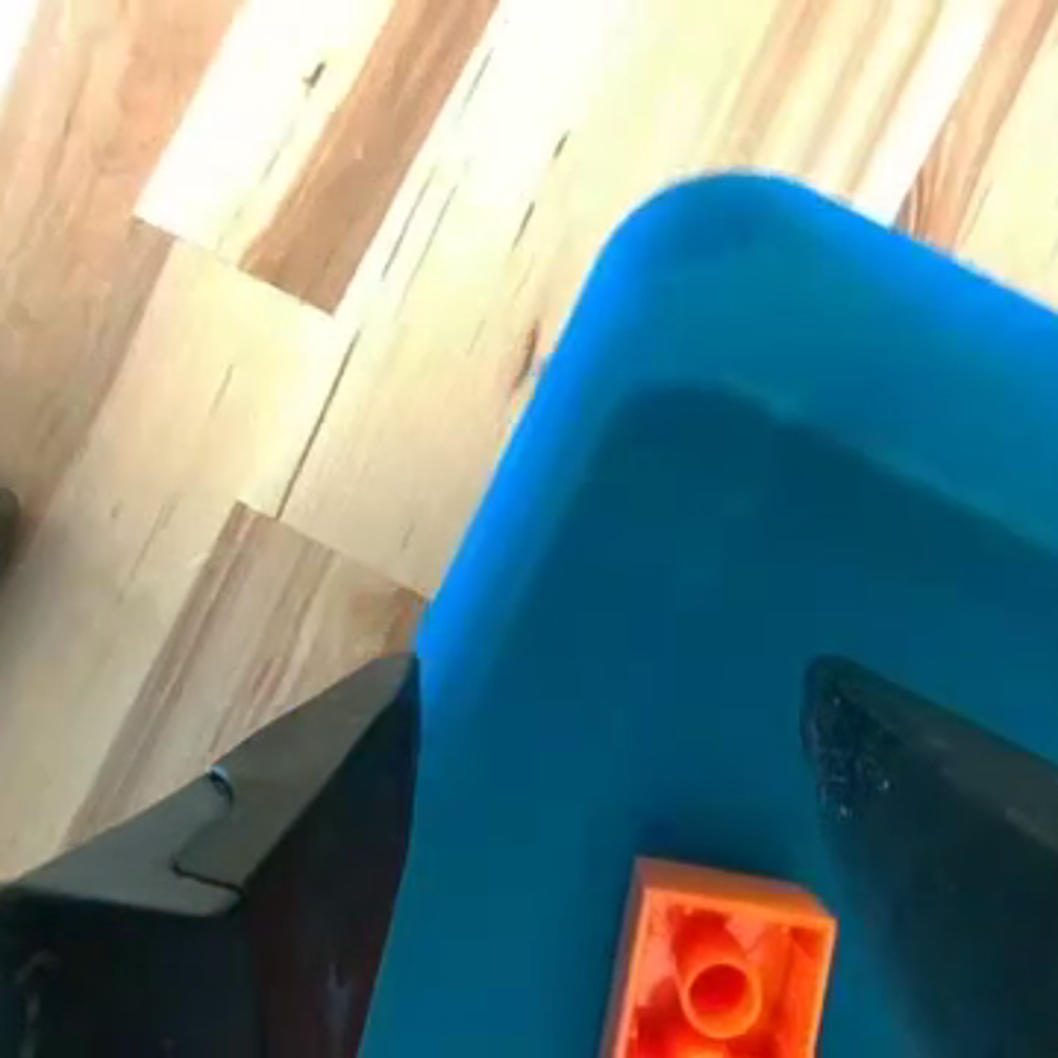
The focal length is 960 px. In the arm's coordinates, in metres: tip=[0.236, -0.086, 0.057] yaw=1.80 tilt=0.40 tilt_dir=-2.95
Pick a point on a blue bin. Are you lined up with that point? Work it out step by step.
Blue bin: pixel (1006, 501)
Going straight down, the gripper lands at: (590, 658)
Offset right in the picture ≈ 0.079 m
Offset up in the picture ≈ 0.030 m
Picture right, in the arm's axes = (cos(yaw), sin(yaw)) = (cos(1.80), sin(1.80)) = (-0.227, 0.974)
Picture up, in the arm's axes = (-sin(yaw), cos(yaw)) = (-0.974, -0.227)
Move = offset right * picture right + offset up * picture up = 0.079 * (-0.227, 0.974) + 0.030 * (-0.974, -0.227) = (-0.047, 0.070) m
Target = tip + move = (0.236, -0.086) + (-0.047, 0.070) = (0.189, -0.016) m
Length of the move = sqrt((-0.047)^2 + 0.070^2) = 0.084 m
Lined up (within 0.02 m)? 0.084 >= 0.02, so no
